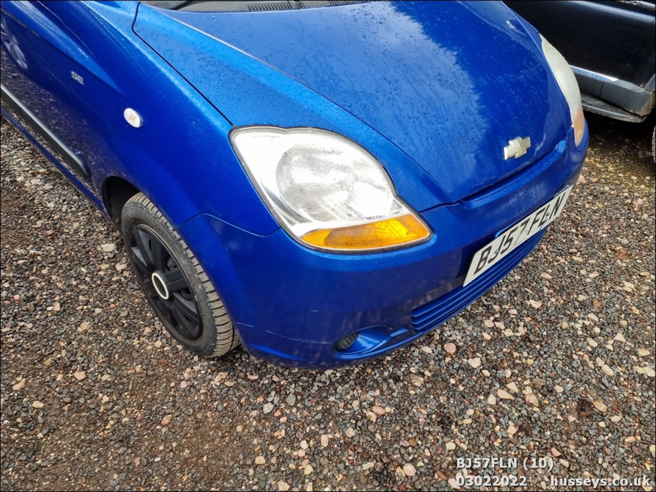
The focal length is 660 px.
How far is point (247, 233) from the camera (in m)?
1.541
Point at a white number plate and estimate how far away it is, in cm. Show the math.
Pixel: (516, 236)
Edge pixels: (463, 284), (571, 191)
Apparent size = sqrt((571 - 463)^2 + (284 - 191)^2) = 143 px
Physical size: about 38.8 cm
Distance from the camera = focal length * physical size / apparent size = 660 * 38.8 / 143 = 179.1 cm
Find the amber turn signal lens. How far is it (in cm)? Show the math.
Pixel: (370, 234)
Edge pixels: (303, 240), (427, 229)
Apparent size = sqrt((427 - 303)^2 + (240 - 229)^2) = 124 px
Physical size: about 29.4 cm
Distance from the camera = focal length * physical size / apparent size = 660 * 29.4 / 124 = 156.5 cm
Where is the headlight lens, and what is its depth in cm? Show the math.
Pixel: (327, 189)
Edge pixels: (230, 132), (423, 240)
Apparent size = sqrt((423 - 230)^2 + (240 - 132)^2) = 221 px
Physical size: about 52.0 cm
Distance from the camera = focal length * physical size / apparent size = 660 * 52.0 / 221 = 155.3 cm
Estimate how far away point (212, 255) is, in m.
1.624
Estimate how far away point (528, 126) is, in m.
1.793
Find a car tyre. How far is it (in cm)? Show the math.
Pixel: (174, 281)
Edge pixels: (127, 201), (220, 354)
Apparent size = sqrt((220 - 127)^2 + (354 - 201)^2) = 179 px
Physical size: about 51.7 cm
Distance from the camera = focal length * physical size / apparent size = 660 * 51.7 / 179 = 190.6 cm
